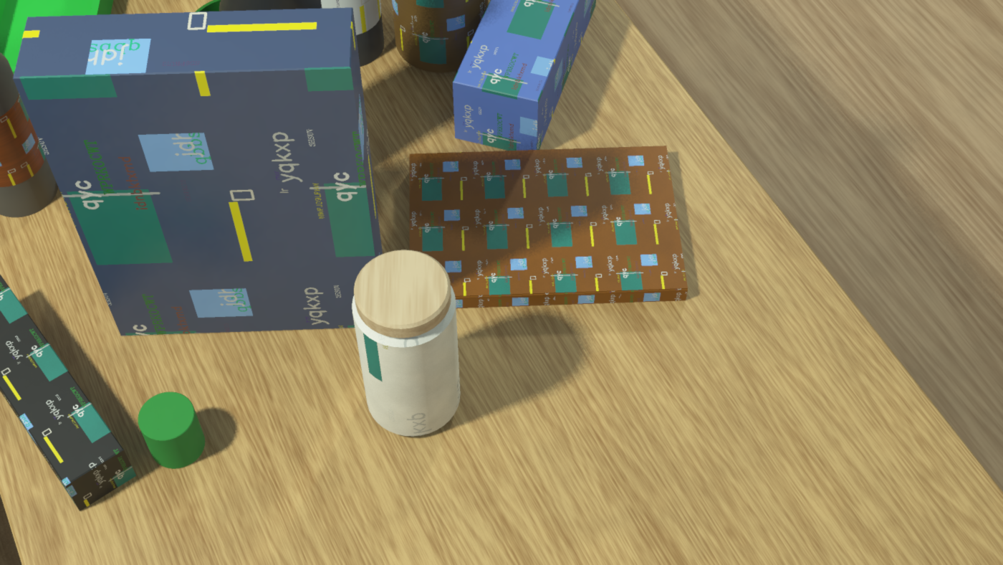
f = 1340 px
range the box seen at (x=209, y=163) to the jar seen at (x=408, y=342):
17.8 centimetres
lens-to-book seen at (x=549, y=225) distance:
110.1 centimetres
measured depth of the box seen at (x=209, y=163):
89.4 centimetres
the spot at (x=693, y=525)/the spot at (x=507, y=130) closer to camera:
the spot at (x=693, y=525)
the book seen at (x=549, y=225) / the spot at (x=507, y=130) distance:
10.1 centimetres
